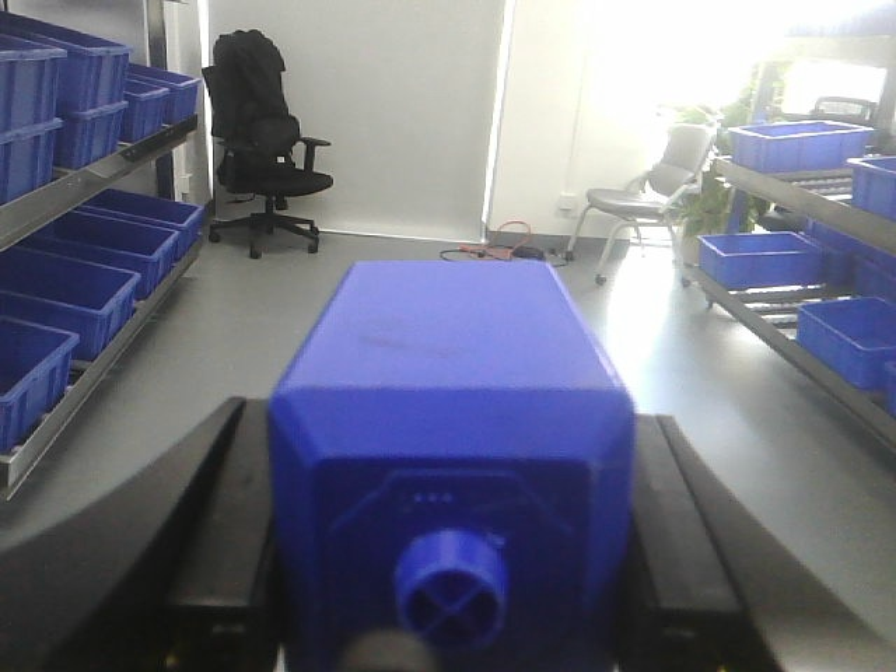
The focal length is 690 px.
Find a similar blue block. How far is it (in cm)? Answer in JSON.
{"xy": [448, 336], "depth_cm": 9.4}
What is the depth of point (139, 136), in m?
2.307
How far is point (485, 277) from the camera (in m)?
0.114
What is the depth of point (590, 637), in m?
0.082
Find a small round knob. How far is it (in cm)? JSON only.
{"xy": [451, 585], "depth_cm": 7.4}
